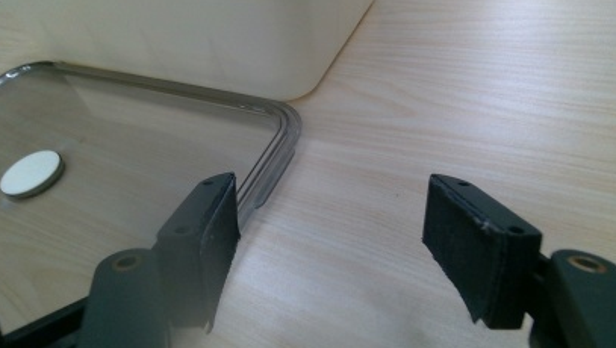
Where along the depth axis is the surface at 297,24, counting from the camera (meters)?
0.179m
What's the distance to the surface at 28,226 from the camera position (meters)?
0.180m
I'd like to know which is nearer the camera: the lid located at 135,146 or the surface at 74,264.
The surface at 74,264
